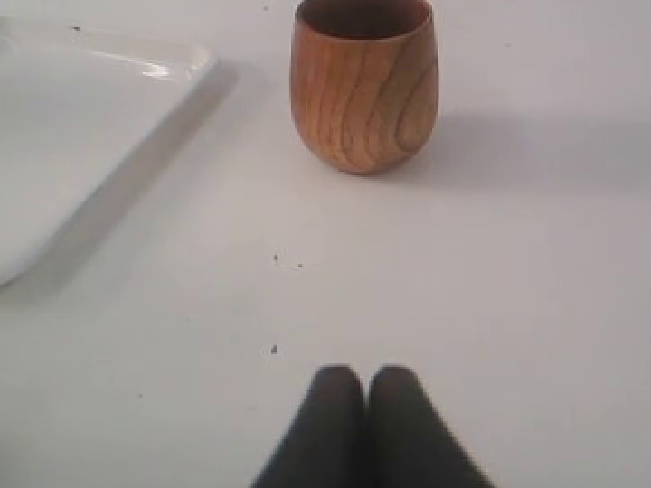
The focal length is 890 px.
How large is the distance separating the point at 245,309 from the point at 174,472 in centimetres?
8.4

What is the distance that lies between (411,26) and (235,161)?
0.11 m

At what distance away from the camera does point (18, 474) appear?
30.9cm

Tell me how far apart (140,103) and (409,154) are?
0.17m

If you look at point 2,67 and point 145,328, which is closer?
point 145,328

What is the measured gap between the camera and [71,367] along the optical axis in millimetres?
348

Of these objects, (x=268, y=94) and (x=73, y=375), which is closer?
(x=73, y=375)

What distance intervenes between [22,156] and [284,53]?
0.595 feet

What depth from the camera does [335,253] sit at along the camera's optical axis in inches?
15.86

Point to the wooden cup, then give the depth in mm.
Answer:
(362, 76), 406 mm

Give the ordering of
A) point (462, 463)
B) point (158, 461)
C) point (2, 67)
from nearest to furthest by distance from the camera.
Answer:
1. point (462, 463)
2. point (158, 461)
3. point (2, 67)

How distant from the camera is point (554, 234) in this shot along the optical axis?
0.41m

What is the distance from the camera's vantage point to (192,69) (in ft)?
1.77

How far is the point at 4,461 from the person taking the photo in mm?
313

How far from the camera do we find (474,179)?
1.482ft

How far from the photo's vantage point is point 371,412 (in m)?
0.10

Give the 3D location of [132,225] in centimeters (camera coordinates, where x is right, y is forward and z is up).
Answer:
(-9.1, 42.2, 0.9)

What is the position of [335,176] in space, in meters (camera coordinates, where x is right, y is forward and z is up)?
(0.005, 0.454, 0.035)
